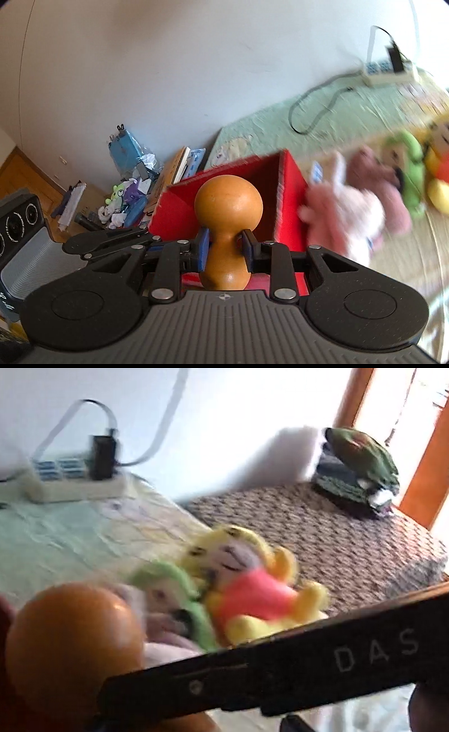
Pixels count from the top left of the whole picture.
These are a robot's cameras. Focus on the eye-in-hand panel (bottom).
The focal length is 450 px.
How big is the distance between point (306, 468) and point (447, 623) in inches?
57.74

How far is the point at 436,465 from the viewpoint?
1.452 metres

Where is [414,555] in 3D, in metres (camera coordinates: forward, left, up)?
(1.222, -0.556, -0.002)

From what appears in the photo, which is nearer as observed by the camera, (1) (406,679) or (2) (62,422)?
(1) (406,679)

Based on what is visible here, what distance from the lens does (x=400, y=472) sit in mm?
1642

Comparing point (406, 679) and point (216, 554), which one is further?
point (216, 554)

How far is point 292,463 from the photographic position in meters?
1.423

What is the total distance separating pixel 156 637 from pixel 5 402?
504mm

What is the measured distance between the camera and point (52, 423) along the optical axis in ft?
2.400

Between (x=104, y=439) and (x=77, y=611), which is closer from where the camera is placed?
(x=77, y=611)

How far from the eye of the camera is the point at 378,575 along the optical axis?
1043 mm

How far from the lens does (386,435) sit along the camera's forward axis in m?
1.732

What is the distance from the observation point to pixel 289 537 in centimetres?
106.0

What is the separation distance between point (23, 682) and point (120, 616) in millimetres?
39

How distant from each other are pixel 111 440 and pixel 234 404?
496 millimetres

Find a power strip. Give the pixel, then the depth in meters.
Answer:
(75, 481), 0.678 meters

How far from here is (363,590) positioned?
37.91 inches

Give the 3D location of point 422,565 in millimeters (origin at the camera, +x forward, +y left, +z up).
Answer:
(1181, -562, -30)
